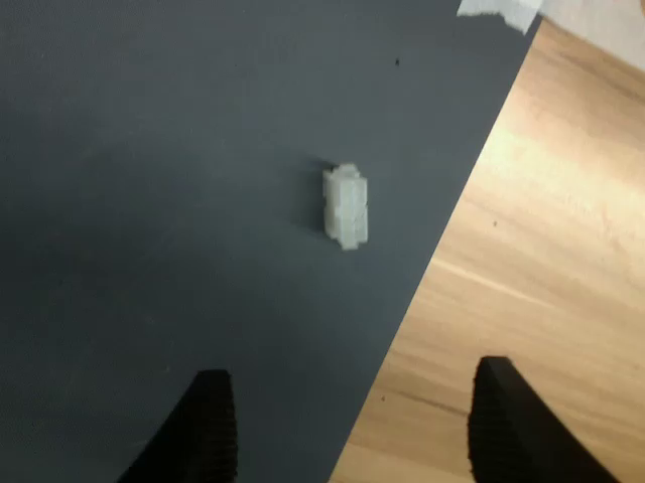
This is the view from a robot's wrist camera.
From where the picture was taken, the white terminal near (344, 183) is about 0.218m away.
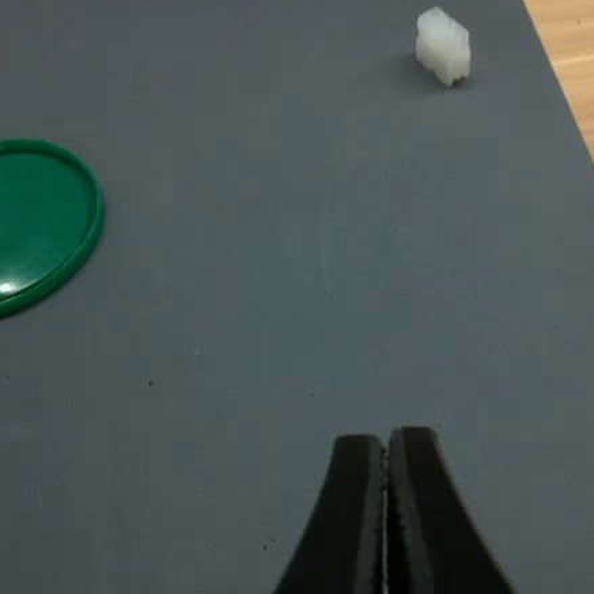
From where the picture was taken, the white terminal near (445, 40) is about 0.360m away.
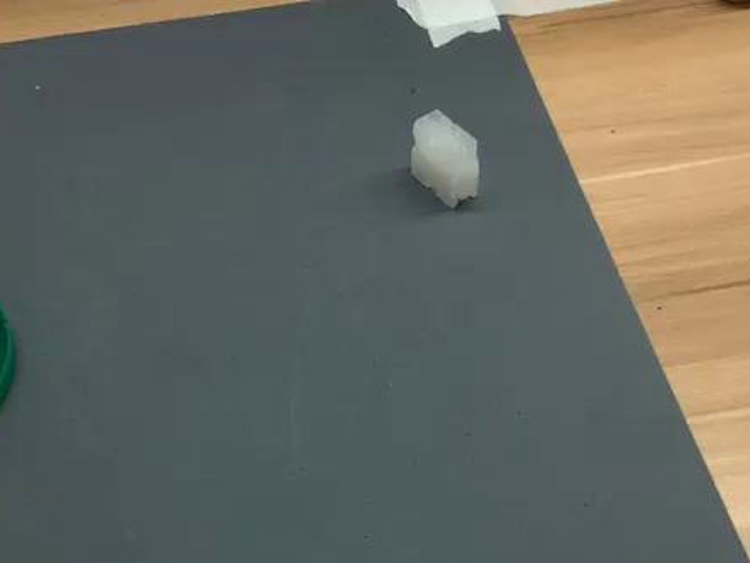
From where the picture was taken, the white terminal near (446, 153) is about 0.364m away.
